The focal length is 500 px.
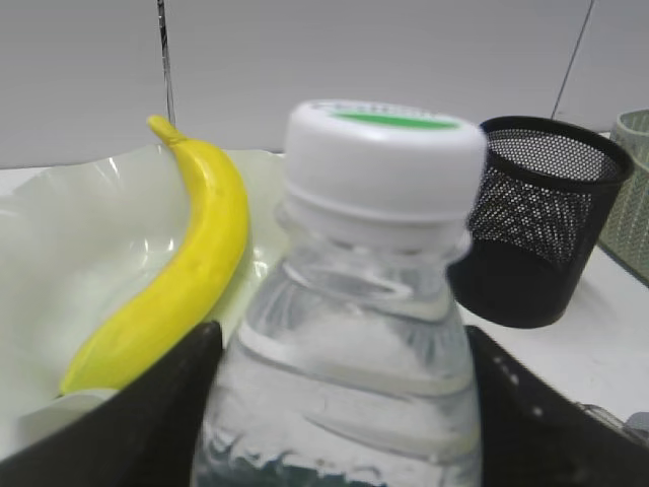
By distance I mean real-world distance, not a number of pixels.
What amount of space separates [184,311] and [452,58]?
348 mm

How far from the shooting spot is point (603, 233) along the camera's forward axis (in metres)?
0.37

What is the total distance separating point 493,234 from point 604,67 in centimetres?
35.2

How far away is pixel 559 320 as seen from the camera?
0.30 metres

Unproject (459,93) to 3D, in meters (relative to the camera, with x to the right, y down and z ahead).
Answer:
(0.132, -0.127, 0.489)

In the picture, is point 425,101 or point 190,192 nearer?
point 190,192

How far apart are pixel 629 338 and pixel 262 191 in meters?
0.24

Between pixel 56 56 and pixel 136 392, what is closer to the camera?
pixel 136 392

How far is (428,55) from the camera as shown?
0.46 meters

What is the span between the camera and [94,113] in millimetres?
400

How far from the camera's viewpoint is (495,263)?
0.935 ft

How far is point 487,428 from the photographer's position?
9.4cm

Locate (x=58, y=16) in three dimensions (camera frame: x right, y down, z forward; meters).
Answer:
(-0.188, -0.147, 0.356)

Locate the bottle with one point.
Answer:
(354,304)

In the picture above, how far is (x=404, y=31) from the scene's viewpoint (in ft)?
1.43

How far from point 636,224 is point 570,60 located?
0.780 feet

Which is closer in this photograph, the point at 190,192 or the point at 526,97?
the point at 190,192

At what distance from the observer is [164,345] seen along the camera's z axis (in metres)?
0.23
